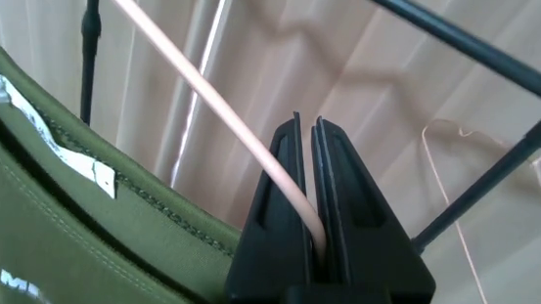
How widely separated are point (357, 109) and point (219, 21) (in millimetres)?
340

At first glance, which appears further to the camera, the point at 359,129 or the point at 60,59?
the point at 60,59

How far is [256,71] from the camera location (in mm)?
671

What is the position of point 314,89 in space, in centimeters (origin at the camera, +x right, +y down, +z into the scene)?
(9.1, -12.8, 64.1)

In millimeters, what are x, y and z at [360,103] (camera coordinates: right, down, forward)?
(181, -97, 622)

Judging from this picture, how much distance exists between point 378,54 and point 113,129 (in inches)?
33.81

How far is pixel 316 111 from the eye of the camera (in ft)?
2.18

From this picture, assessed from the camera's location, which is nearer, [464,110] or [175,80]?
[464,110]

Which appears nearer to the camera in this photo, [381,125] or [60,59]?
[381,125]

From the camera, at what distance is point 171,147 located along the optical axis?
0.94m

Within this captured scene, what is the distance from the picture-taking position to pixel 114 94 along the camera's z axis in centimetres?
93.2

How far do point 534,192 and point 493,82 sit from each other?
24.7cm

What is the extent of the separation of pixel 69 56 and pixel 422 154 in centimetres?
95.8

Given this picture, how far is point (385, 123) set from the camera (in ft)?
2.04

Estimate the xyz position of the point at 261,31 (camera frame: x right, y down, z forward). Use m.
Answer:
(-0.017, -0.241, 0.630)

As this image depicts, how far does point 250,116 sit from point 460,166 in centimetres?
45.1

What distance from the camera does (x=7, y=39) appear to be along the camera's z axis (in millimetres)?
985

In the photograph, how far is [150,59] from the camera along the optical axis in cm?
77.6

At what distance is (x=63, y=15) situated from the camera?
82.2 centimetres

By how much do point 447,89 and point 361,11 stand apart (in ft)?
0.68

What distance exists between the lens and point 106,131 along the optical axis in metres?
1.05
